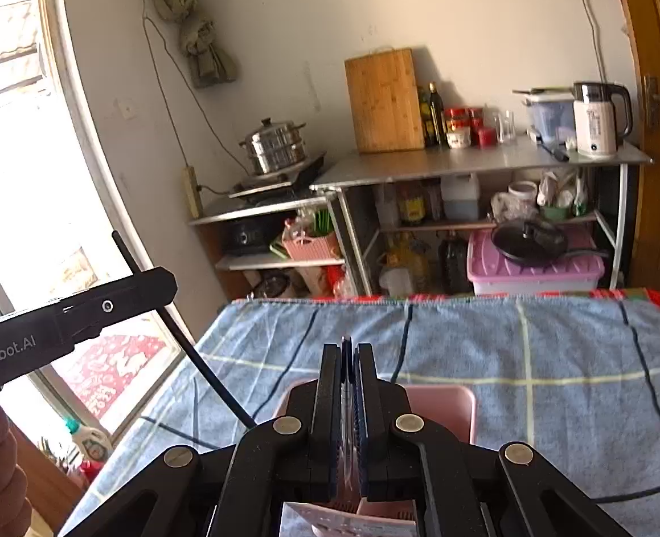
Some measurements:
(1) Guess how far the point at <436, 450> is from the lens. I need it in centimetres. Answer in a sentence.
Solution: The distance between the lens and the point at <436, 450> is 6.8 centimeters.
(2) I want to know how far the point at <127, 466> is from the camera. I need it in centimetres. Answer in a sentence.
Solution: The camera is separated from the point at <127, 466> by 38.6 centimeters.
(3) Verify: the point at <421, 24> has smaller depth from the camera than the point at <462, 470>. Write 1 for yes and 0 for no.
Solution: 0
(4) Please give distance of the point at <127, 466> from the point at <462, 470>. I need it in centimetres. Answer in a sentence.
Solution: The distance from the point at <127, 466> to the point at <462, 470> is 52.0 centimeters.
